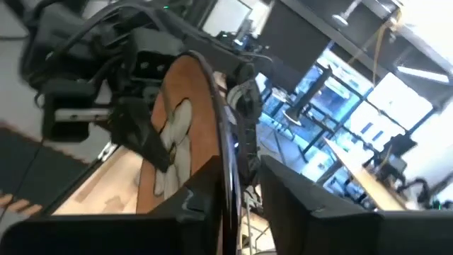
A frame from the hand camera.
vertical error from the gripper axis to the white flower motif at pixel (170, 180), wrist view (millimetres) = 44 down
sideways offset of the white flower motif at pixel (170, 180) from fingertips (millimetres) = 52 to the left
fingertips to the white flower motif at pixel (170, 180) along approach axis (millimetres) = 53
